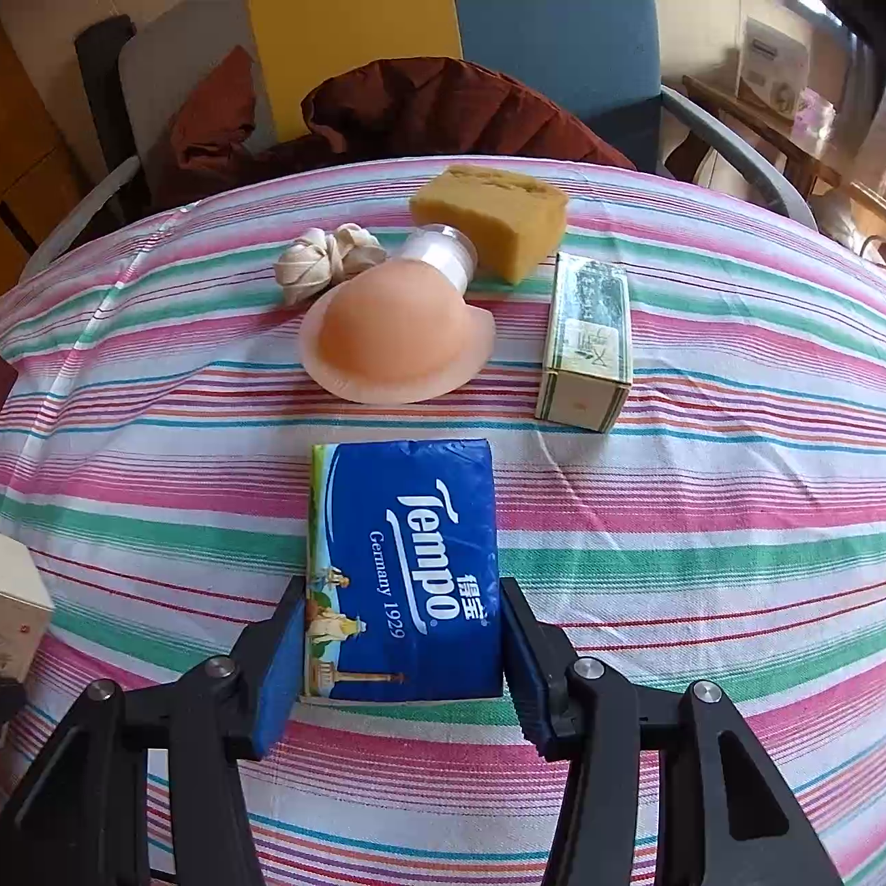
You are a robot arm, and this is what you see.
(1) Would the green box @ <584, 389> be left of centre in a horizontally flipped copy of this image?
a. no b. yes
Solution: b. yes
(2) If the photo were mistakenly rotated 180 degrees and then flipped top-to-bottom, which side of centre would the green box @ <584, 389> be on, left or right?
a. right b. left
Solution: b. left
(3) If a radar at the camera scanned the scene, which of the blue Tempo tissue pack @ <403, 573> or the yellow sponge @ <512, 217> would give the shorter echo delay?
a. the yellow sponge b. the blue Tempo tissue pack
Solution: b. the blue Tempo tissue pack
